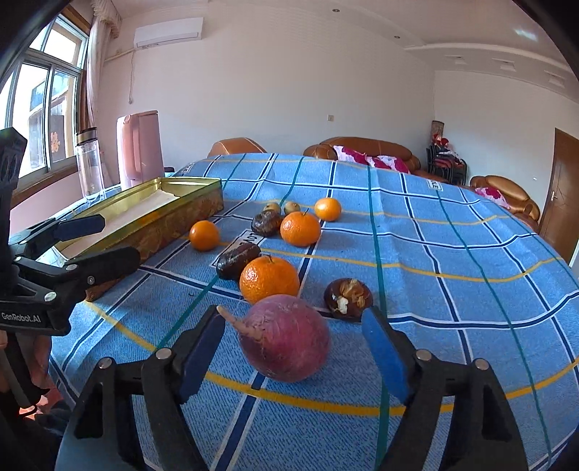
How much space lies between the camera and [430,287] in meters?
0.197

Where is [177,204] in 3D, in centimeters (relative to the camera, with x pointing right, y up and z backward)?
(-15.4, 6.0, -26.6)

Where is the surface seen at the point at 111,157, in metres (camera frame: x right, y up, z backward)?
(-2.005, 1.018, -1.696)

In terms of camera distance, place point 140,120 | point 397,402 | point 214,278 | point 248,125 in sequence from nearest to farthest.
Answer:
point 397,402, point 214,278, point 140,120, point 248,125

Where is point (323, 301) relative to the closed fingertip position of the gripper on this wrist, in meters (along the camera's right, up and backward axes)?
(0.025, -0.008, -0.054)

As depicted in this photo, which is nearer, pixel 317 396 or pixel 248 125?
pixel 317 396

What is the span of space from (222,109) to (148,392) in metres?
2.735

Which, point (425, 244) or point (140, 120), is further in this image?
point (140, 120)

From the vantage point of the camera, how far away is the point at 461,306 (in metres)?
0.168

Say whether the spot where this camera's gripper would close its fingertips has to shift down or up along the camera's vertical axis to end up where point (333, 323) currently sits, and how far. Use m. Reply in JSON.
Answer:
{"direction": "down", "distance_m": 0.020}

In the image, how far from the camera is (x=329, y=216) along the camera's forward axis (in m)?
0.322

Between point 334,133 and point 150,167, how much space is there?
2.849 meters

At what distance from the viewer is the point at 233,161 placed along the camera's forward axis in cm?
51.8

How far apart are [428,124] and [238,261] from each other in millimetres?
4770

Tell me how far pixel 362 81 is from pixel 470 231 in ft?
10.965

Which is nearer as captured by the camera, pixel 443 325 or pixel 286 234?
pixel 443 325

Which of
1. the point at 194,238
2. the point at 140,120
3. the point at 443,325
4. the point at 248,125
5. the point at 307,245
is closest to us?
the point at 443,325

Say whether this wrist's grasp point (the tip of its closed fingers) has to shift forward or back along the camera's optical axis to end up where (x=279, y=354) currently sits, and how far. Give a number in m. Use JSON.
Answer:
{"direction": "back", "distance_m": 0.030}

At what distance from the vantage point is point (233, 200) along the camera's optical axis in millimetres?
418

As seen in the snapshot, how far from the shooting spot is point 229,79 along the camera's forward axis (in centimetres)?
192.7

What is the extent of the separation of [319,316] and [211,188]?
0.953ft

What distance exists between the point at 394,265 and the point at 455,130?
15.002 ft

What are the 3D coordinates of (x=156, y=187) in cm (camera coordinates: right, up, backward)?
(-30.1, 13.7, -41.3)

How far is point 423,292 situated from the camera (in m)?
0.189

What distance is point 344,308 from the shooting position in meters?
0.158

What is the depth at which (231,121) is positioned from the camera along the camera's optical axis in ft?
7.271

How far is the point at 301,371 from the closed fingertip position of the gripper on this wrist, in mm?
38
